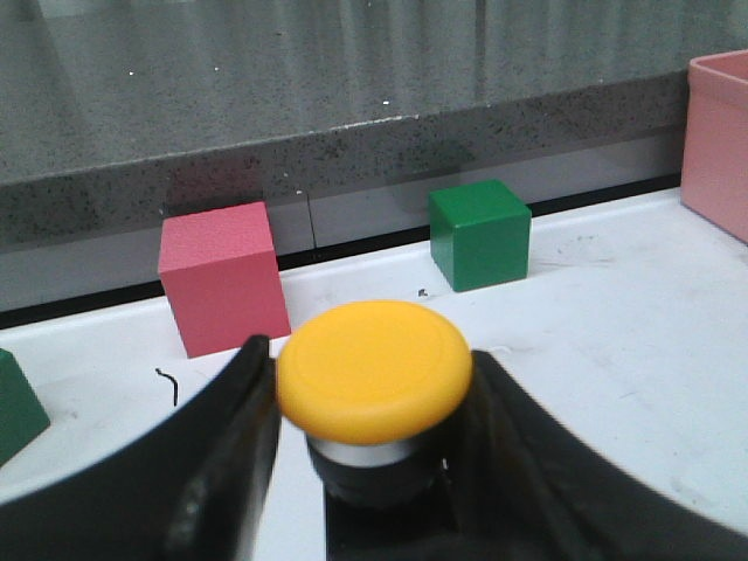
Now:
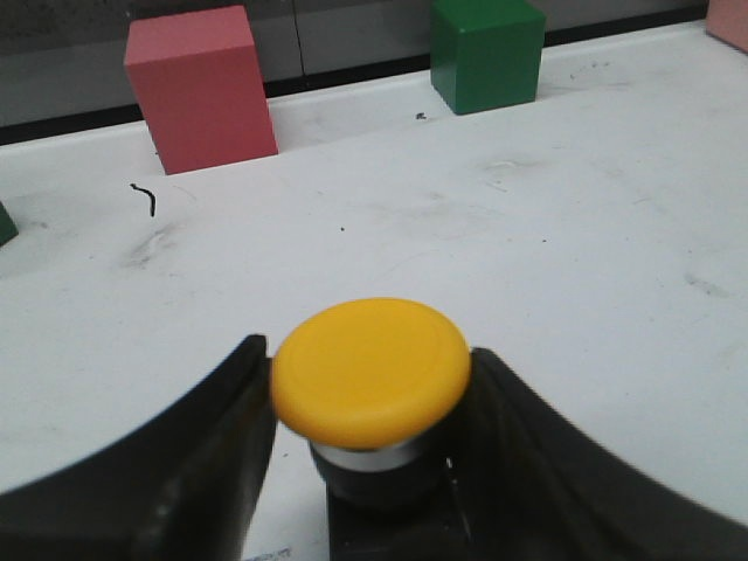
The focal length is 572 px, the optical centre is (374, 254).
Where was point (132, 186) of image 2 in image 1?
[157, 371]
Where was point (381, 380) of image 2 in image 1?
moved
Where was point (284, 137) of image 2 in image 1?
[296, 314]
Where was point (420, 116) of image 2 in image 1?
[421, 292]
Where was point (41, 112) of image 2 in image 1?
[74, 290]
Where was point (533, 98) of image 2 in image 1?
[524, 276]
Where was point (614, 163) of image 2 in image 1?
[601, 349]
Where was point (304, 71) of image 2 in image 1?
[315, 245]
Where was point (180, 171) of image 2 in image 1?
[201, 354]
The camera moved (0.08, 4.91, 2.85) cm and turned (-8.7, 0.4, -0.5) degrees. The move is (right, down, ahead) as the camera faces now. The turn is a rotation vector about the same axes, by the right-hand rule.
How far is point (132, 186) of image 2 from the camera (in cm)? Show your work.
Same point in image 1: (157, 371)
Lens distortion: small
With the camera's turn undone = (157, 371) rotated by (8.7, -0.4, 0.5) degrees = (156, 281)
Disparity in y = 281 − 186 = 95 px
Pixels from centre = 281 − 254 = 27 px
Depth = (focal length × move down − pixels from centre × move ahead) / disparity = (572 × 4.91 − 27 × 2.85) / 95 = (2808.52 − 76.95) / 95 = 2731.57 / 95 = 28.8 cm
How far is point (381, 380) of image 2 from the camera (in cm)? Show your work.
Same point in image 1: it moved, so can't triangulate
Depth ≈ 10.2 cm
